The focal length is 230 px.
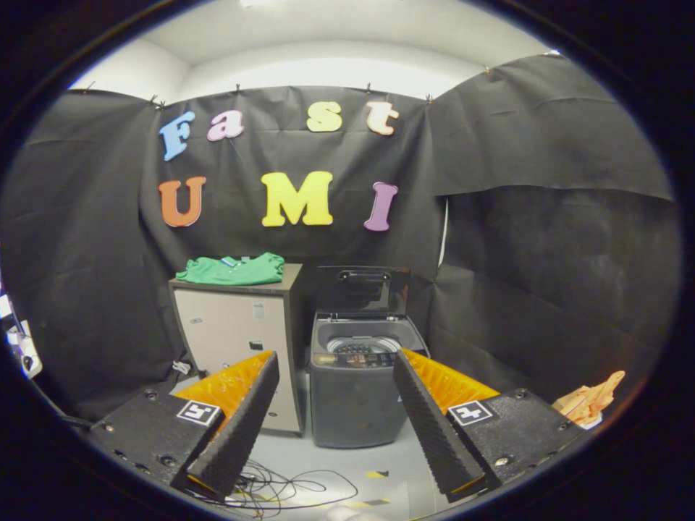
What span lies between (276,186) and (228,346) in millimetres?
857

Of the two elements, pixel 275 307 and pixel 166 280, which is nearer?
pixel 275 307

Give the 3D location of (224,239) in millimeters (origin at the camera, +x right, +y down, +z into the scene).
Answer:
(-639, -130, 1088)

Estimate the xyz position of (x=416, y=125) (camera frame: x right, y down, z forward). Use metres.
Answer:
(0.398, -0.879, 1.065)

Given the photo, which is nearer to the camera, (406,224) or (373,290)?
(373,290)

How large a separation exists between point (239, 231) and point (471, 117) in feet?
4.19

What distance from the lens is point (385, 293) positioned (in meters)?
0.88

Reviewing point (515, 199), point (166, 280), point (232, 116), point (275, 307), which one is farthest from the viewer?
point (166, 280)

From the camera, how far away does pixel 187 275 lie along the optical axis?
0.57 meters

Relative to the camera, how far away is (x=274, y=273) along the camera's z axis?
63.0 centimetres

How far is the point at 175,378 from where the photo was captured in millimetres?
953

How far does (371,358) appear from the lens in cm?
65.6

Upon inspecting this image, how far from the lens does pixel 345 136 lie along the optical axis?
1.06 m

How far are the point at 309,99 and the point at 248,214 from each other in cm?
81.5

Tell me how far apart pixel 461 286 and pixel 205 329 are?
1.12m

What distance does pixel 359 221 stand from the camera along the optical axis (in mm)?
1178

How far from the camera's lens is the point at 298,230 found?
1.14 metres

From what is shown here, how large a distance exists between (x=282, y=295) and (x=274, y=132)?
984mm

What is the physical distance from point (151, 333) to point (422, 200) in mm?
1823

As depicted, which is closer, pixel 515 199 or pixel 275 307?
pixel 275 307

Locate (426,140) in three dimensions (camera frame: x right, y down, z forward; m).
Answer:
(0.441, -0.768, 1.077)

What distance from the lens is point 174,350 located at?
1133 millimetres

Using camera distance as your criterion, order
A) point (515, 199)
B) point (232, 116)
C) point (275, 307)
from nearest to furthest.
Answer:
point (275, 307)
point (515, 199)
point (232, 116)
